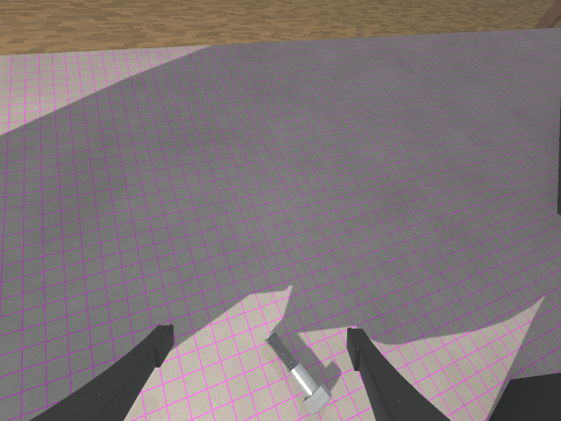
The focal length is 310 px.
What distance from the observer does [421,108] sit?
33.0 centimetres

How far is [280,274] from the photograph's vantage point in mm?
200

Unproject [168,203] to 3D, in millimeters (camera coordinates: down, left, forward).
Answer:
(-5, 77, 215)

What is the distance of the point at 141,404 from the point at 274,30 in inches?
76.80

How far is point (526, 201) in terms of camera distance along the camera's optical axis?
0.909 feet

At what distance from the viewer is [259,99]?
0.293 meters

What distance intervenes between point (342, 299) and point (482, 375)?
9.2 cm

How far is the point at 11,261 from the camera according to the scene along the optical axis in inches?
6.98

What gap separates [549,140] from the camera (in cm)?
33.6

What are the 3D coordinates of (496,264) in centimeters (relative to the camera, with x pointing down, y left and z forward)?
(4.0, -16.1, 23.3)

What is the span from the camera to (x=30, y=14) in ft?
4.799

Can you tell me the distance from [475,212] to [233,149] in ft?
0.676

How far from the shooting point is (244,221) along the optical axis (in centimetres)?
21.7

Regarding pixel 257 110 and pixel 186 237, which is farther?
pixel 257 110

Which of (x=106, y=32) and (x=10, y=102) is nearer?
(x=10, y=102)

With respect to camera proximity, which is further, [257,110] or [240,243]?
[257,110]

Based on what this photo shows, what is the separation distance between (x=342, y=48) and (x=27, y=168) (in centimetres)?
33.5
